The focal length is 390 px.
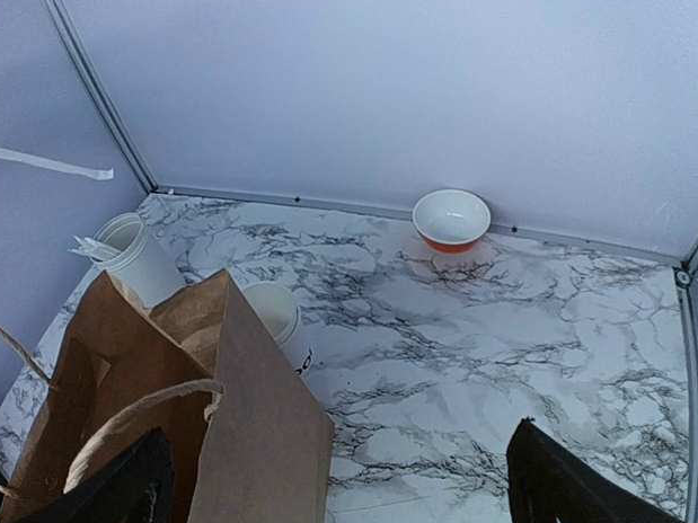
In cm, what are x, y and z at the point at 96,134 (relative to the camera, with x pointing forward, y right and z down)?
(73.5, -58.2, -29.3)

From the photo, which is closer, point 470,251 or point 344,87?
point 344,87

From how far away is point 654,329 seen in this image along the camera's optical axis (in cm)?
43.5

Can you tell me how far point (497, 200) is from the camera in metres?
0.590

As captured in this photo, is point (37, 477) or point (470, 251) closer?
point (37, 477)

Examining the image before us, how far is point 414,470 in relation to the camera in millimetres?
396

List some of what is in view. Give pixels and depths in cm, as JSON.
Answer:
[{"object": "orange bowl", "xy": [451, 220], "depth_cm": 60.1}]

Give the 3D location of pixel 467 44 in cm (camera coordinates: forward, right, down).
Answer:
(42.3, 15.1, -27.2)

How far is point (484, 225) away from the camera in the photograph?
0.554m

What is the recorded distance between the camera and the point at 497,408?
0.425m

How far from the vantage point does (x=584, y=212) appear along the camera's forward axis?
53.7 centimetres

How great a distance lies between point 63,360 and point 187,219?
2.003 feet

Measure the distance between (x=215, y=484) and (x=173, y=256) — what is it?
62.7 centimetres

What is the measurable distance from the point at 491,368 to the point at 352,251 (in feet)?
0.936

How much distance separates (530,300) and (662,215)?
0.891 ft

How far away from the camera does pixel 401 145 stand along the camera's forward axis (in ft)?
1.907

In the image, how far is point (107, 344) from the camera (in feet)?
0.759

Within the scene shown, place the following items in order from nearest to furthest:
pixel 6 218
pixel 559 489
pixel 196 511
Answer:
pixel 559 489 < pixel 196 511 < pixel 6 218
